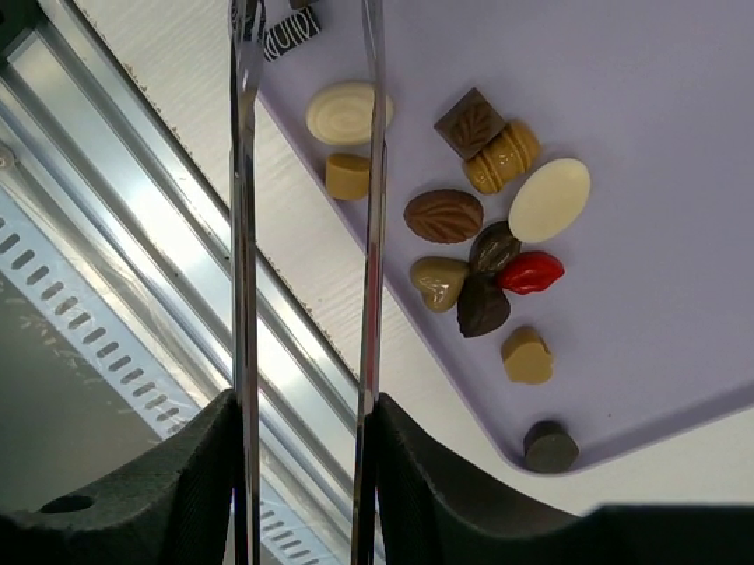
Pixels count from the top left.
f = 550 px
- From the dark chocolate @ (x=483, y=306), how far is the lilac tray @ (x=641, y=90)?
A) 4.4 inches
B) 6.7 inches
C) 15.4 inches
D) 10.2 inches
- A
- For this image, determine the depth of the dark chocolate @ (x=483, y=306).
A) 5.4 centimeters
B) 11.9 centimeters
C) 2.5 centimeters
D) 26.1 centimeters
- D
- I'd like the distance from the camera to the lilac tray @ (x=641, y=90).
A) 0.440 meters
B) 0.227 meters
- B
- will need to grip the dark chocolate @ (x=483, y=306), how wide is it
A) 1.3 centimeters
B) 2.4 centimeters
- B
